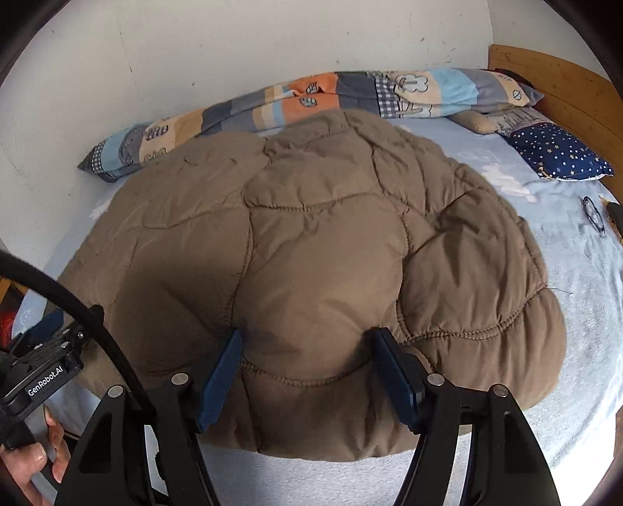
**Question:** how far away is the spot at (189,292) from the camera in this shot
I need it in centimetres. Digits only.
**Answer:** 11.5

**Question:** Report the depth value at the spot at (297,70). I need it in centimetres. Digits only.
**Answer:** 82.7

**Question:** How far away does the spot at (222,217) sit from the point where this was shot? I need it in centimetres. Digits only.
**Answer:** 13.5

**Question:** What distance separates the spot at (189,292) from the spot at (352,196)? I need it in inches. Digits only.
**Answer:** 4.1

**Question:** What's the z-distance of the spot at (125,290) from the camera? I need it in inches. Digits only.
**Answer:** 4.8

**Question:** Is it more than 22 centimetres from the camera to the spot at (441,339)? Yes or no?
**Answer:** No

